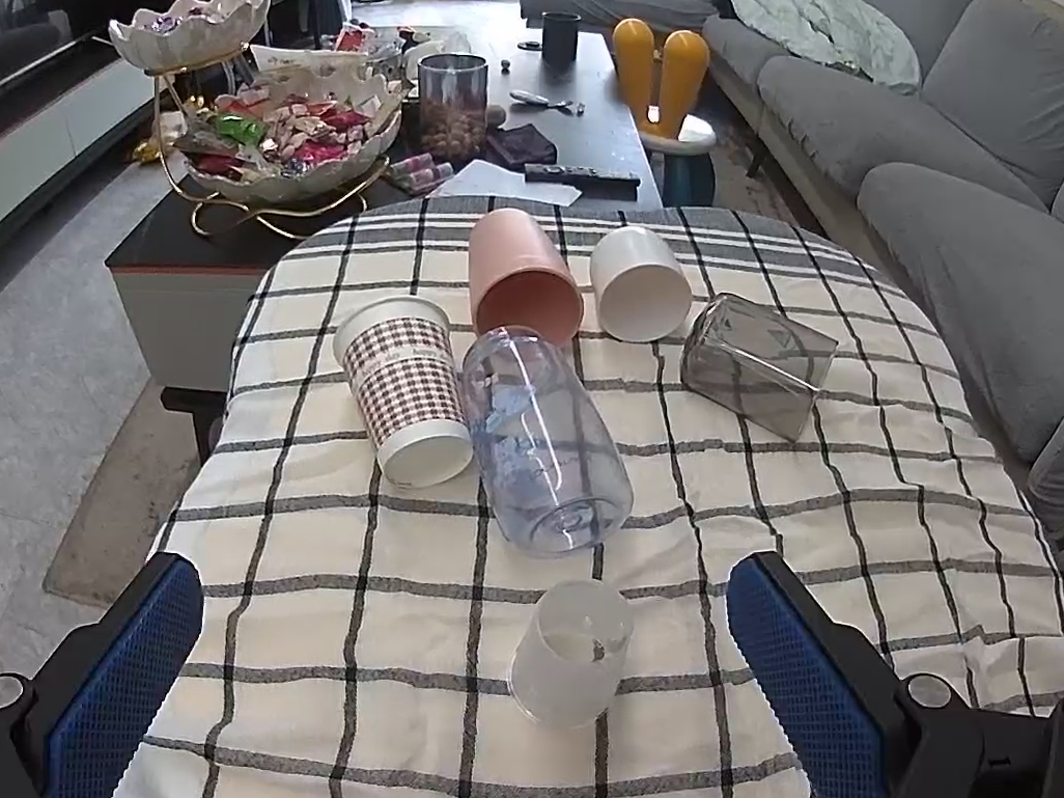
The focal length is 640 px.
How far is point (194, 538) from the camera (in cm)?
32.9
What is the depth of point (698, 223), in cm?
57.4
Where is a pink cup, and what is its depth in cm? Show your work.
Position in the image: (521, 283)
Edges: (469, 276), (571, 276)
Apparent size = 571 - 469 = 102 px
True size ≈ 6.8 cm
Depth = focal length * true size / apparent size = 640 * 6.8 / 102 = 42.7 cm
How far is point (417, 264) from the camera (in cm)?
52.1
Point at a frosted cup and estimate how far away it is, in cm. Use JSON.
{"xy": [572, 695], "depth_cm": 25.0}
